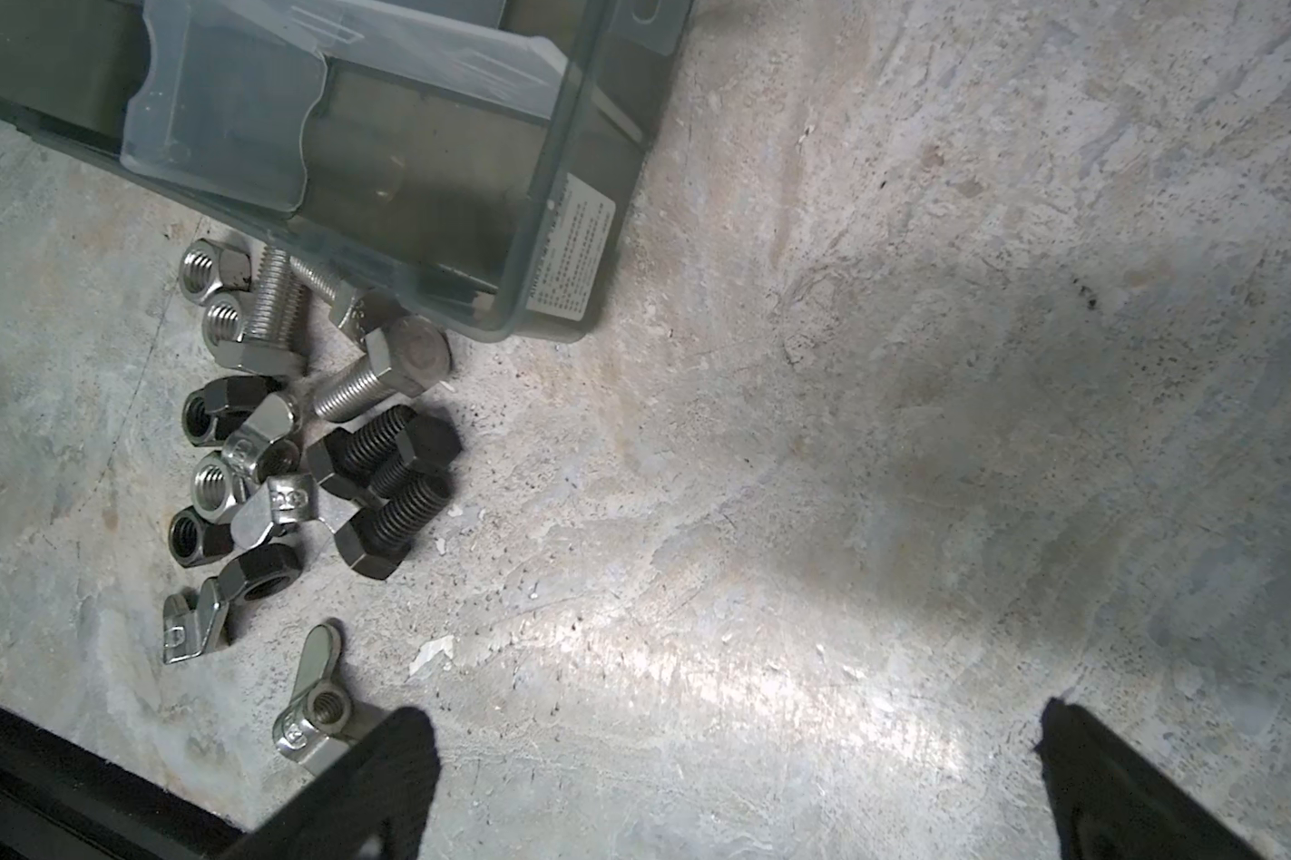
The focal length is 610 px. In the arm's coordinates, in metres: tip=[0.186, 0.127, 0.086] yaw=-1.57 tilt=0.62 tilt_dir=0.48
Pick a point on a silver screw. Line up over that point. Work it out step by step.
Silver screw: at (408, 359)
Where the gripper would land: (815, 605)
Gap right in the picture ≈ -0.129 m
Gap up in the picture ≈ 0.068 m
Picture right, in the arm's axes = (cos(yaw), sin(yaw)) = (cos(-1.57), sin(-1.57)) = (0.001, -1.000)
Picture up, in the arm's axes = (-sin(yaw), cos(yaw)) = (1.000, 0.001)
Move = gap right × picture right + gap up × picture up = -0.129 × (0.001, -1.000) + 0.068 × (1.000, 0.001) = (0.068, 0.129) m
Goal = tip + move = (0.186, 0.127) + (0.068, 0.129) = (0.254, 0.256) m
Distance to move = √(0.068² + 0.129²) = 0.146 m
Lined up before moving (within 0.02 m)? 0.146 ≥ 0.02, so no
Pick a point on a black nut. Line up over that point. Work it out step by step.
Black nut: at (263, 571)
Where the gripper would land: (815, 605)
Gap right in the picture ≈ -0.198 m
Gap up in the picture ≈ 0.000 m
Picture right, in the arm's axes = (cos(yaw), sin(yaw)) = (cos(-1.57), sin(-1.57)) = (0.001, -1.000)
Picture up, in the arm's axes = (-sin(yaw), cos(yaw)) = (1.000, 0.001)
Move = gap right × picture right + gap up × picture up = -0.198 × (0.001, -1.000) + 0.000 × (1.000, 0.001) = (0.000, 0.198) m
Goal = tip + move = (0.186, 0.127) + (0.000, 0.198) = (0.186, 0.325) m
Distance to move = √(0.000² + 0.198²) = 0.198 m
Lined up before moving (within 0.02 m)? 0.198 ≥ 0.02, so no
